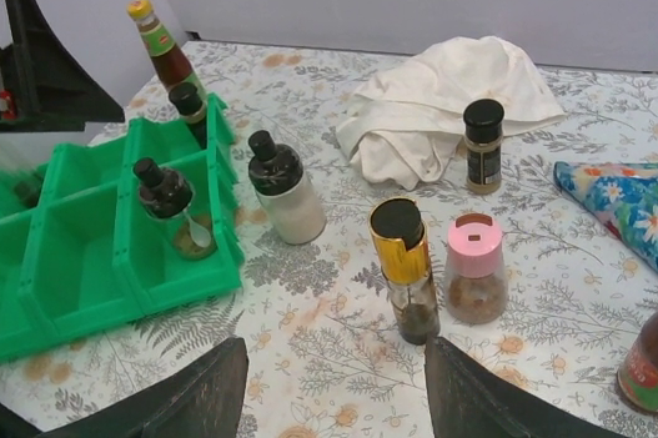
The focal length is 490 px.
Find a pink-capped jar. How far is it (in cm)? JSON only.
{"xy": [476, 281], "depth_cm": 43.5}
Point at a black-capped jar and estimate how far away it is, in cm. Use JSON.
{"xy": [483, 115], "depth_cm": 49.8}
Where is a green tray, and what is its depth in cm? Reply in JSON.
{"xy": [68, 268], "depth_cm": 63.1}
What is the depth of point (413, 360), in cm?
48.4
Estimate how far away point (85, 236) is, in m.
0.678
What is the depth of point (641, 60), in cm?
63.9
